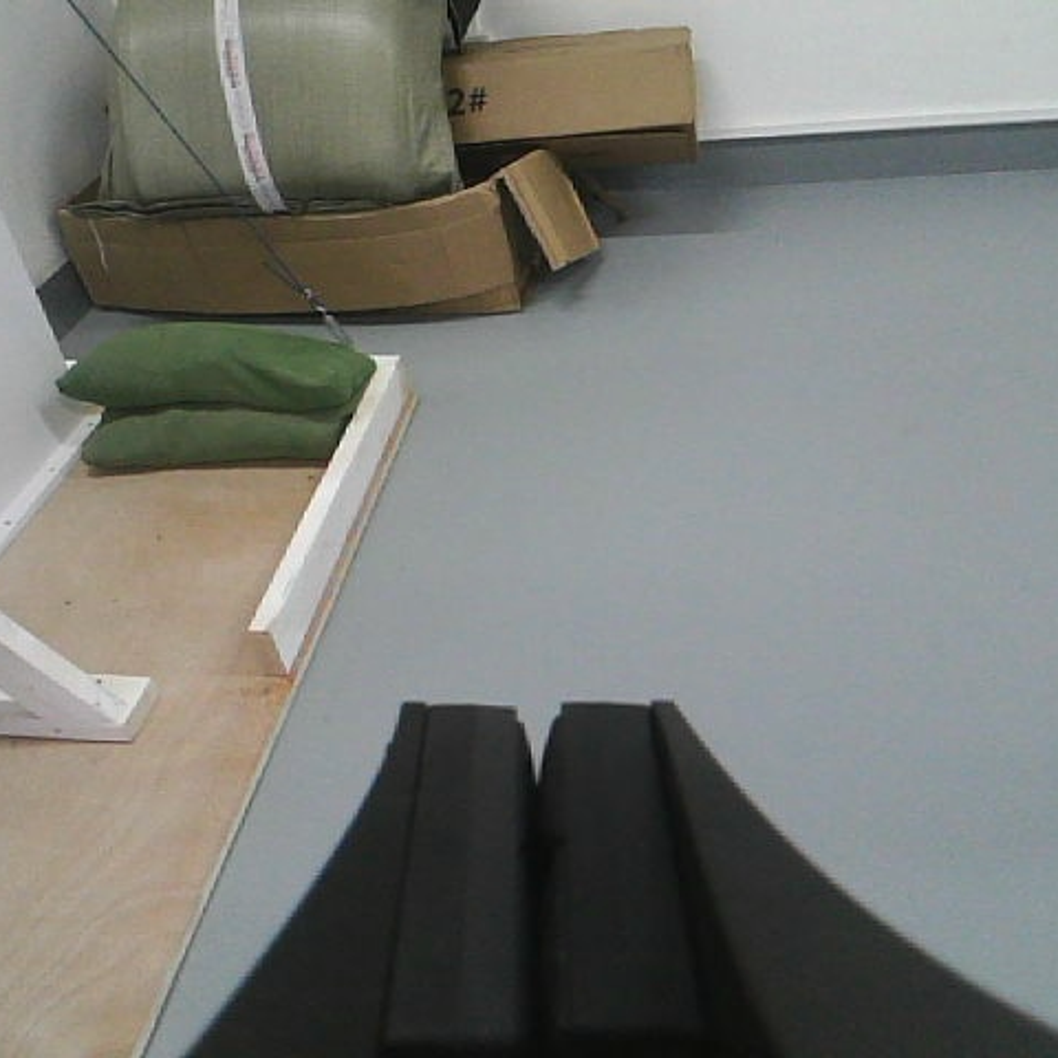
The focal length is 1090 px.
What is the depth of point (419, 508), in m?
1.652
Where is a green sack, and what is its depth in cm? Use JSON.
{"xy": [245, 364], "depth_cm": 167.6}
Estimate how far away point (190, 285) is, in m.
2.167
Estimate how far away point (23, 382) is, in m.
1.739
